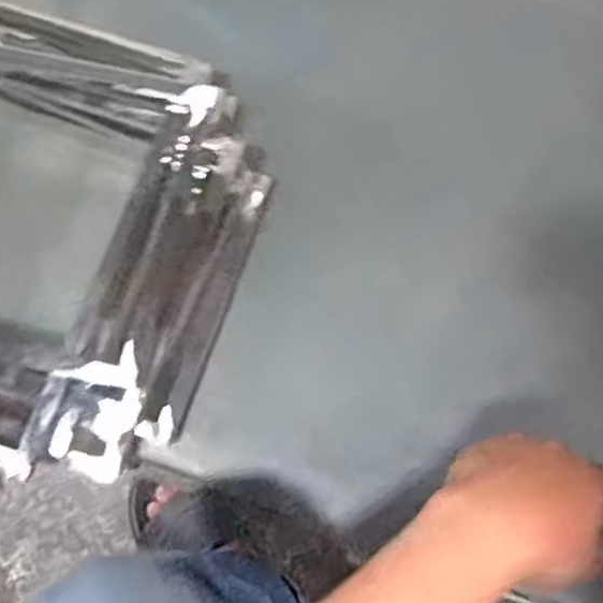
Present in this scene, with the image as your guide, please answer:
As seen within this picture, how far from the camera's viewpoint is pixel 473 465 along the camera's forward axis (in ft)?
1.448

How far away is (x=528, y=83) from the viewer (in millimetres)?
784

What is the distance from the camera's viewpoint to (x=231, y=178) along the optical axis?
0.680 metres

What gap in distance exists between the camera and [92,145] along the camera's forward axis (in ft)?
2.527

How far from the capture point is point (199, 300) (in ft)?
2.226

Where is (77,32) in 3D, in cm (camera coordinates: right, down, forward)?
(-19.9, -24.0, 69.3)

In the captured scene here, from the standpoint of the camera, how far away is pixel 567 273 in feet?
2.605

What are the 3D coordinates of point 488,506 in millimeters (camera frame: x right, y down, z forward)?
(93, 101, 403)

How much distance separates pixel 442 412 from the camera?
785 millimetres

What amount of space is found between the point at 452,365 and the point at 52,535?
0.478 meters

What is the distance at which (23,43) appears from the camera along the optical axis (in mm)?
685

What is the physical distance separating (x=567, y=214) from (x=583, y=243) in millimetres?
33

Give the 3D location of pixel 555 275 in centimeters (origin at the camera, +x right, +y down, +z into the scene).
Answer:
(25.5, -2.8, 79.8)

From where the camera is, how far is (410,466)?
72.4cm
